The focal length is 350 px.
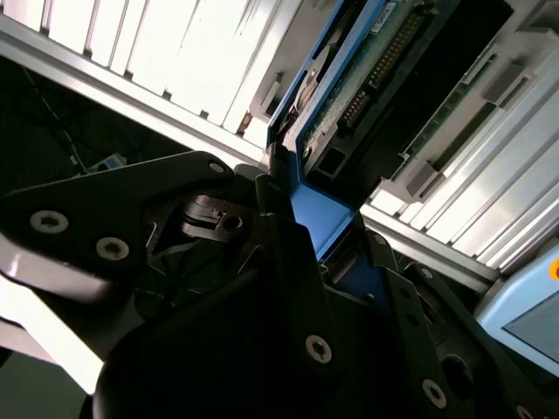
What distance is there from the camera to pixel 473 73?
0.290 meters

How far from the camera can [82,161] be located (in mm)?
1267

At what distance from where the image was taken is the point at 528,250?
411mm

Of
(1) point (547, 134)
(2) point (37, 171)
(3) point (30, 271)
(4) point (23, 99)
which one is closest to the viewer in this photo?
(3) point (30, 271)

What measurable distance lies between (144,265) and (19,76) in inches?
55.89

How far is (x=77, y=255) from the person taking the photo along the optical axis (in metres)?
0.064

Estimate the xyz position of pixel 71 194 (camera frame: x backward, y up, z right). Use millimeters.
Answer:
(-75, 3, -45)

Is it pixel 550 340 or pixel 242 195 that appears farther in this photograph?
pixel 550 340

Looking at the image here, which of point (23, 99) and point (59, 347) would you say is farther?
point (23, 99)

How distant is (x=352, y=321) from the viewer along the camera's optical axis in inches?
3.38

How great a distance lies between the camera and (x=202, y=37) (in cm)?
31.1

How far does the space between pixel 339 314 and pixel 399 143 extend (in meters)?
0.059

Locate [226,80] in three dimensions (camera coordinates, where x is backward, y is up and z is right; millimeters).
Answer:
(-329, 121, -49)

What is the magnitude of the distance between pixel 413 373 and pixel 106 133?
134.4cm

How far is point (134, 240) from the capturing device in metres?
0.072

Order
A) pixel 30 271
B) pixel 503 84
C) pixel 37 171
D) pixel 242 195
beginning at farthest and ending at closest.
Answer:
pixel 37 171
pixel 503 84
pixel 242 195
pixel 30 271

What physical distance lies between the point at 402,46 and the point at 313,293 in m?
0.079

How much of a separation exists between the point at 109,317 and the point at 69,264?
0.51 inches

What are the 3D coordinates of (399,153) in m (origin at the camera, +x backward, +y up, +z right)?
(-0.113, 0.018, 0.040)

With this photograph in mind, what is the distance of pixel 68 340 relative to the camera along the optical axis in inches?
2.47

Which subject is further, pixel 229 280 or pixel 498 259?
pixel 498 259

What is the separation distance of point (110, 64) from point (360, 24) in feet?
0.891

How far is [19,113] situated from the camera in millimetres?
1191
